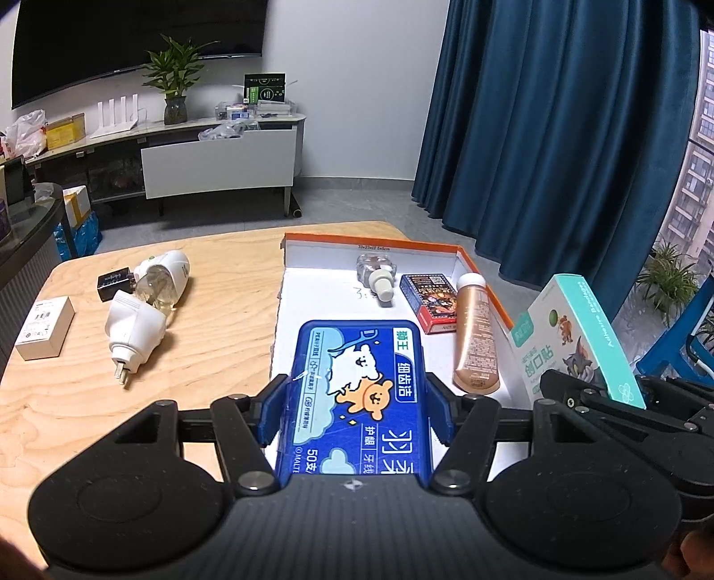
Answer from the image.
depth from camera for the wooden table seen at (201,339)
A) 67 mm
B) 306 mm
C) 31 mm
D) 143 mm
B
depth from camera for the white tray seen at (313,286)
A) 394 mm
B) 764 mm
A
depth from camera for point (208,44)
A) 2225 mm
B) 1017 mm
B
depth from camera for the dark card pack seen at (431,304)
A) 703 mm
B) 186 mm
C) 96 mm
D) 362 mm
D
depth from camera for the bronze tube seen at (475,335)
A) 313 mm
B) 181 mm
A
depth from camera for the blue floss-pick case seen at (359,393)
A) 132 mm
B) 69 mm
A
